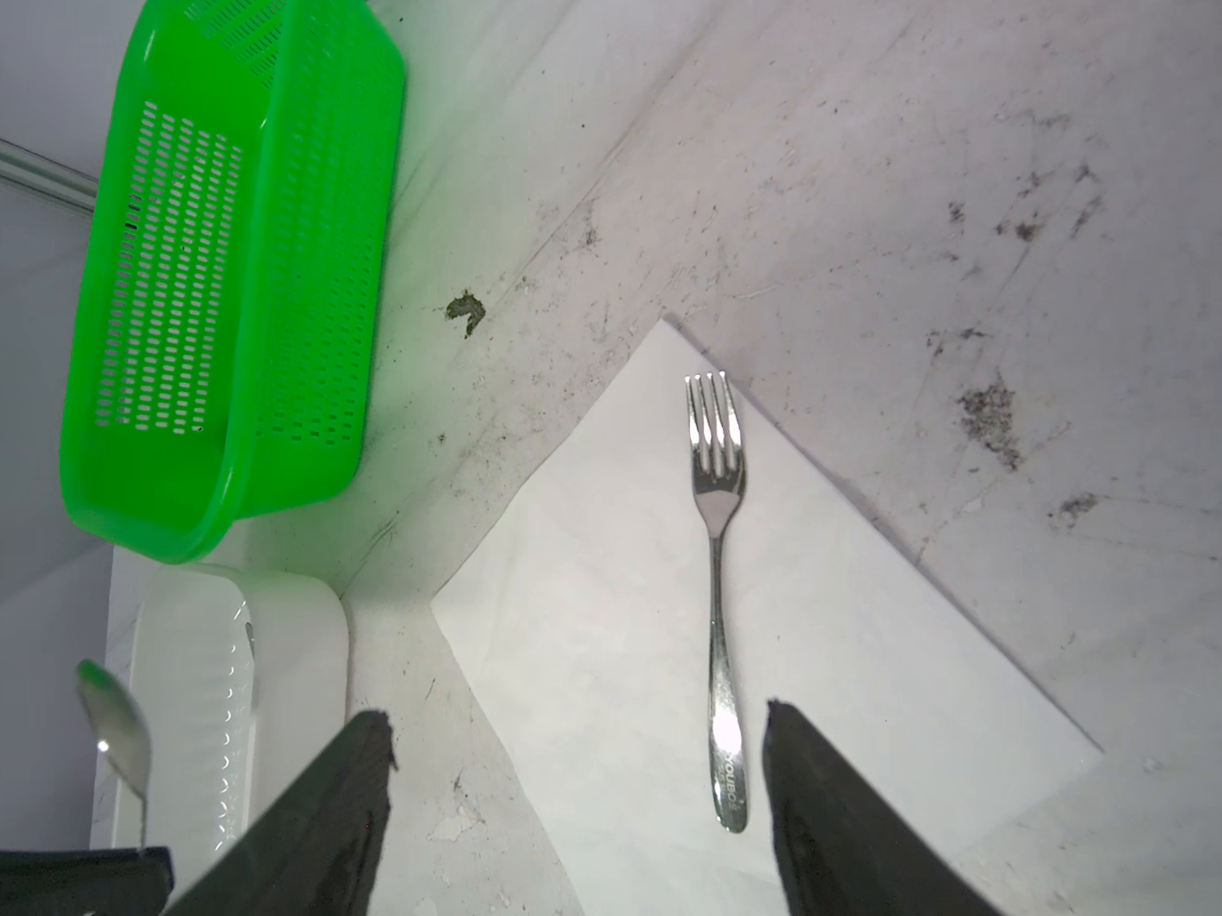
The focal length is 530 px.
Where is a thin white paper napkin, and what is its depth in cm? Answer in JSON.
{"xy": [570, 612], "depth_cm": 25.1}
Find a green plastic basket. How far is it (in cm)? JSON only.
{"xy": [200, 326], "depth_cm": 44.2}
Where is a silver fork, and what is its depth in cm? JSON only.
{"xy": [710, 401], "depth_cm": 22.6}
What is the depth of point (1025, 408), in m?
0.172
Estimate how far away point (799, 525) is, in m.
0.203
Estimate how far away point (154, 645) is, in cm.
36.2
